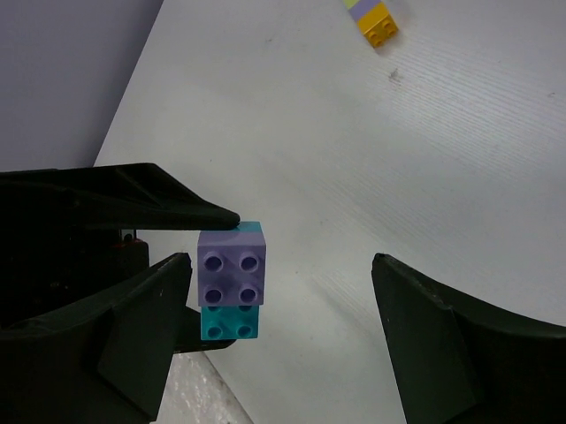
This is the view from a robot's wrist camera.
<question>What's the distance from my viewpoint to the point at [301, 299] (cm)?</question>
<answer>around 41.6 cm</answer>
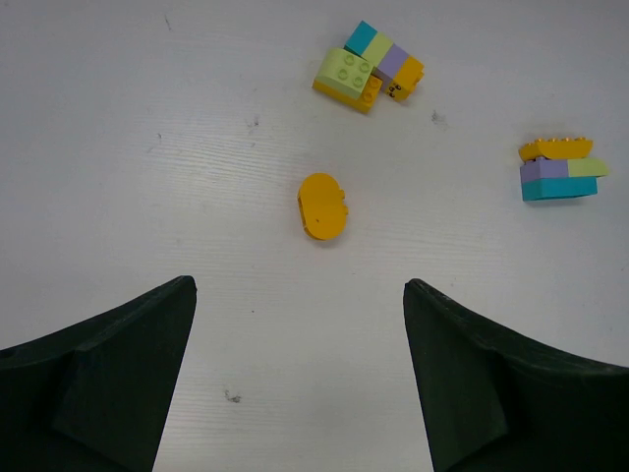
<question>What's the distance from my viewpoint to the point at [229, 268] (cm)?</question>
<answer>around 37.9 cm</answer>
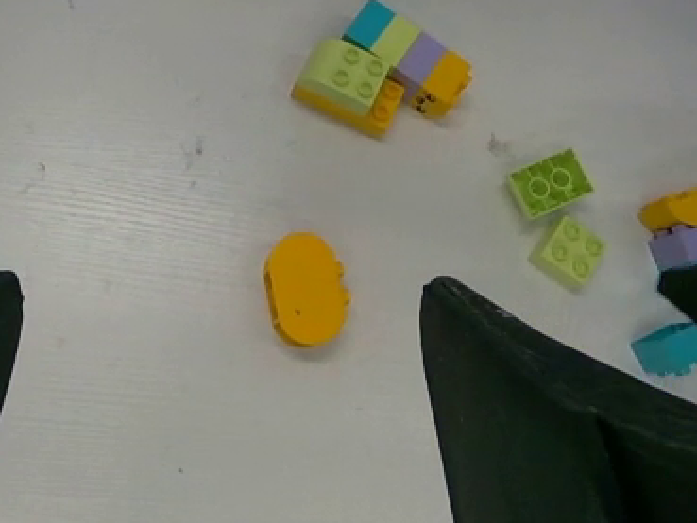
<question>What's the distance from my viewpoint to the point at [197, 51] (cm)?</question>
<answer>around 45.8 cm</answer>
